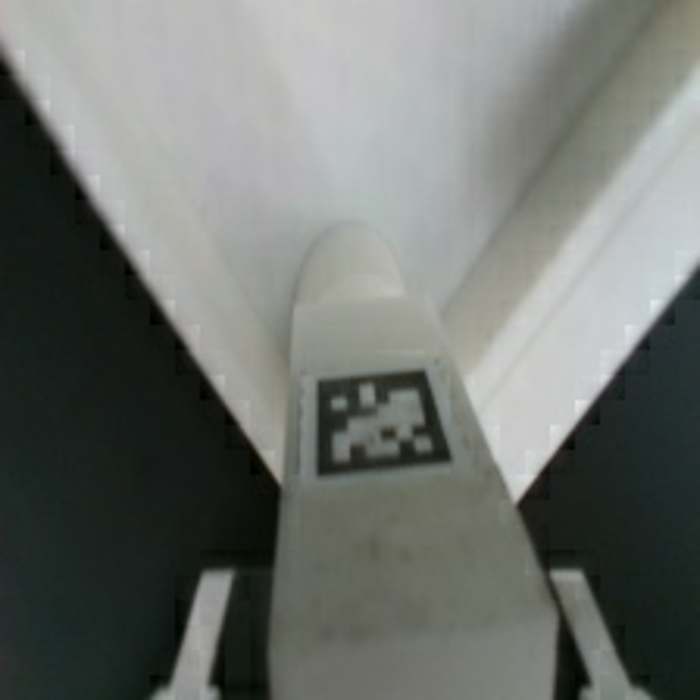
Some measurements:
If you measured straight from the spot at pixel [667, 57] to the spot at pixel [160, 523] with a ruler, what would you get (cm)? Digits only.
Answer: 15.9
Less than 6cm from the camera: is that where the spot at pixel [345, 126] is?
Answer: No.
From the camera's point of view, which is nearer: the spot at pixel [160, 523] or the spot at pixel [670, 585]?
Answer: spot at pixel [160, 523]
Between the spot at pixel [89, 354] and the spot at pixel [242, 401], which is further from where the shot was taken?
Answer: spot at pixel [89, 354]
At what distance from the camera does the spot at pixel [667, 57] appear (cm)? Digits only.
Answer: 12.3
